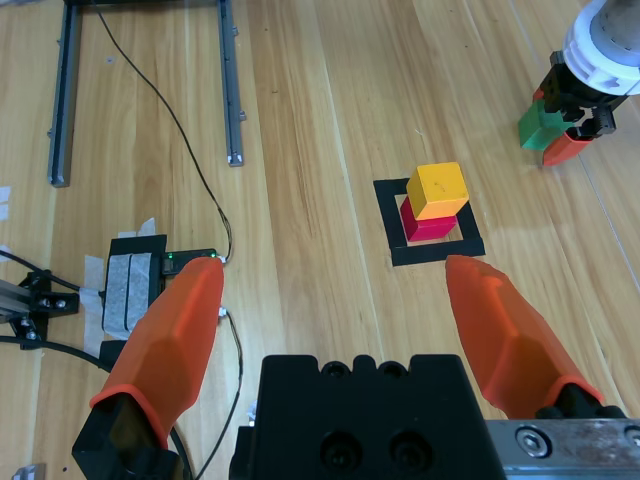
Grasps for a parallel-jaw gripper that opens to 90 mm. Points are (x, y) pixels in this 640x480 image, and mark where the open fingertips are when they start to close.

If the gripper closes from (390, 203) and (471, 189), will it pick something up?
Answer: Yes

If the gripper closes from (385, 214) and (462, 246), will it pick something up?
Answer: No

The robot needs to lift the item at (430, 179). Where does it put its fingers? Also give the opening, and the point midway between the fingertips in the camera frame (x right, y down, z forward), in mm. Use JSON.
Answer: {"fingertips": [[393, 189], [469, 215]], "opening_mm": 77, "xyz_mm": [108, -44, 379]}

